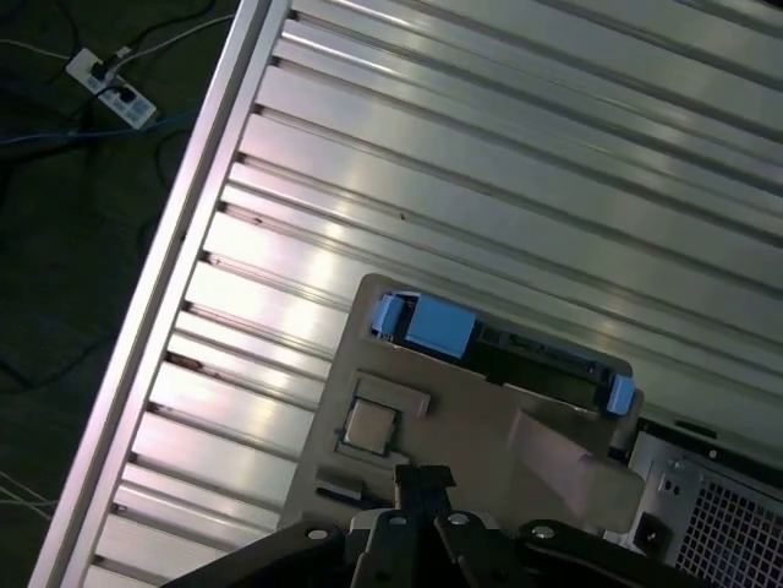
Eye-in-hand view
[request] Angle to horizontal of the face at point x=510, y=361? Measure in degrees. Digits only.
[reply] 2
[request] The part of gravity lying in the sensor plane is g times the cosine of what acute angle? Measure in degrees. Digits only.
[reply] 87
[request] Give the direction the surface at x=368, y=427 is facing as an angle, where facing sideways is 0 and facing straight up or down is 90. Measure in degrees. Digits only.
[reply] 79
